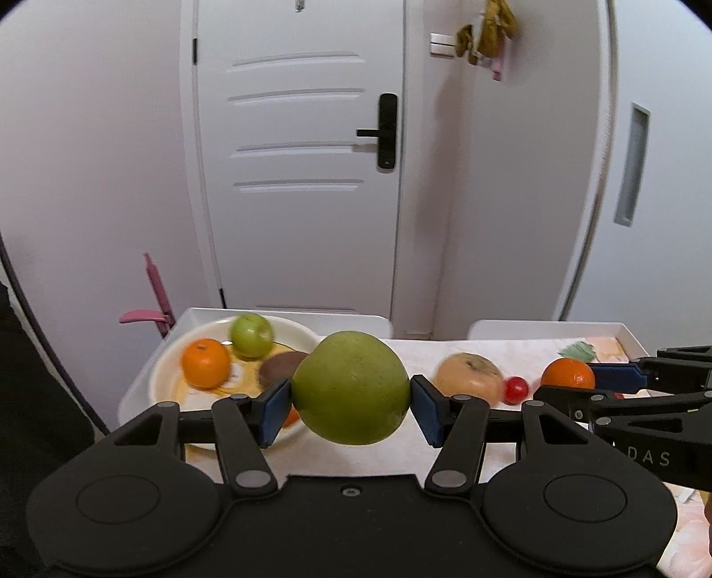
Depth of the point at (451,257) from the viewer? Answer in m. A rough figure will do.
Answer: 1.15 metres.
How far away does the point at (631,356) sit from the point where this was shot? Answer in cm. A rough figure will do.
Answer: 37 centimetres.
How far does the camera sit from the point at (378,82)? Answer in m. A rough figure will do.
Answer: 0.94 metres.
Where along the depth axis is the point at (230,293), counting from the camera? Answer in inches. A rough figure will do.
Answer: 56 inches.
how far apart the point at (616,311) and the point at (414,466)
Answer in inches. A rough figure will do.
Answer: 19 inches.
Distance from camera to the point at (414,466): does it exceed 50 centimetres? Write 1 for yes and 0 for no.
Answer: 0
